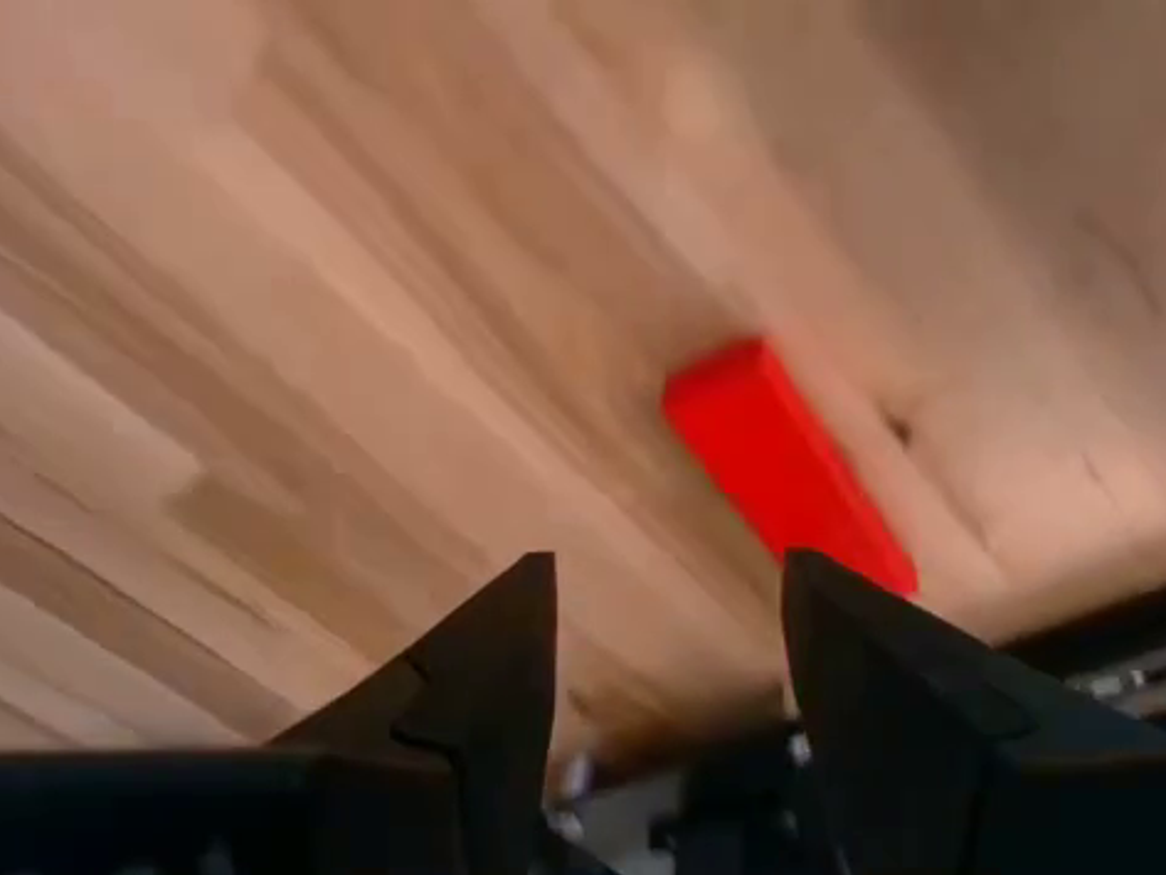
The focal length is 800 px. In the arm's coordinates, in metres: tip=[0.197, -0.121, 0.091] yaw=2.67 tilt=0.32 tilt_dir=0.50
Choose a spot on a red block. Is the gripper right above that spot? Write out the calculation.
Red block: pixel (738, 410)
Going straight down, the gripper lands at: (727, 274)
Gap right in the image: about 0.006 m
Gap up in the image: about -0.032 m
Image right, in the arm's axes = (cos(yaw), sin(yaw)) = (cos(2.67), sin(2.67)) = (-0.891, 0.454)
Image up, in the arm's axes = (-sin(yaw), cos(yaw)) = (-0.454, -0.891)
Move = gap right * image right + gap up * image up = 0.006 * (-0.891, 0.454) + (-0.032) * (-0.454, -0.891) = (0.009, 0.031) m
Target = tip + move = (0.197, -0.121) + (0.009, 0.031) = (0.206, -0.090) m
Distance to move = sqrt(0.009^2 + 0.031^2) = 0.032 m
Lined up (within 0.02 m)? 0.032 >= 0.02, so no
